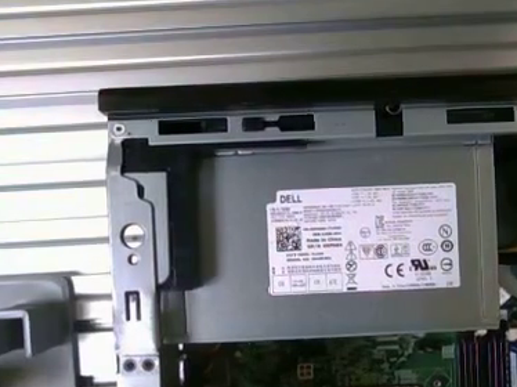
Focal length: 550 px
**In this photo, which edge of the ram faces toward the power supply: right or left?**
left

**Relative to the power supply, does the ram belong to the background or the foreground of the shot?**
the background

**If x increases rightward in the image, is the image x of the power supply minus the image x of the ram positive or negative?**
negative

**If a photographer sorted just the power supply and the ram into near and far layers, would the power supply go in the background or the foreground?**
the foreground

